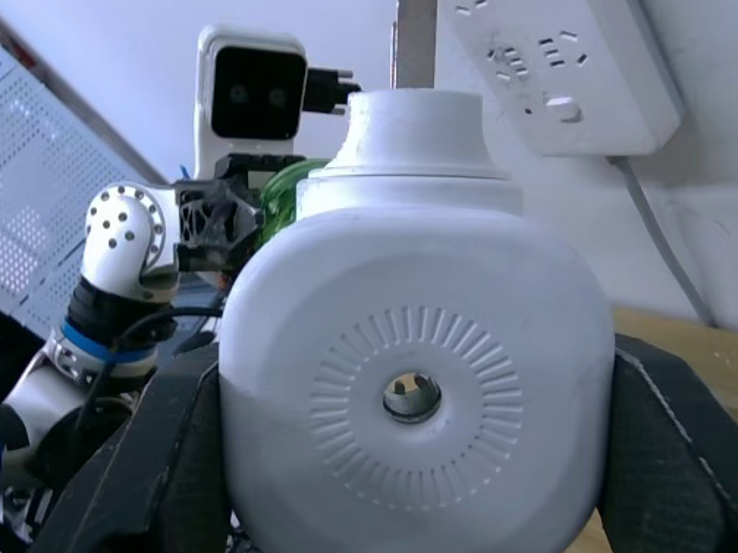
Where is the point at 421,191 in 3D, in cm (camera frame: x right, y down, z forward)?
(0.8, -1.2, 8.4)

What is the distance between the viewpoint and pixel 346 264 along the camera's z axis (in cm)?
7.8

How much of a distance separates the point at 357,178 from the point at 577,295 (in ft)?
0.12

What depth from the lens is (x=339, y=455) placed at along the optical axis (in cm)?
8.1

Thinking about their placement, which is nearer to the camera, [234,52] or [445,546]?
[445,546]

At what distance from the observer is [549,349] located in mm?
80

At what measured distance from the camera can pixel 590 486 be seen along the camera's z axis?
3.28 inches

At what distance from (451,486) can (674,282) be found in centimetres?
40.6

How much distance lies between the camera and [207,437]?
0.254ft

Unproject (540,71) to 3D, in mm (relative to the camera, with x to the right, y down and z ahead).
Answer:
(95, -114, 321)

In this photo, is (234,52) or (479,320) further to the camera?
(234,52)

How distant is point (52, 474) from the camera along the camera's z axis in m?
0.34

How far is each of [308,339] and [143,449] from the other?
0.03m

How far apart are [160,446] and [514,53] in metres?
0.32

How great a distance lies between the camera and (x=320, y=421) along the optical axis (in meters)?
0.08

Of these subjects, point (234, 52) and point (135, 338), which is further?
point (135, 338)

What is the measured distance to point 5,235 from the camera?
50.44 inches

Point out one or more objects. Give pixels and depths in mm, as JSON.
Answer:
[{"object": "heater", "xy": [415, 395], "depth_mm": 88}]
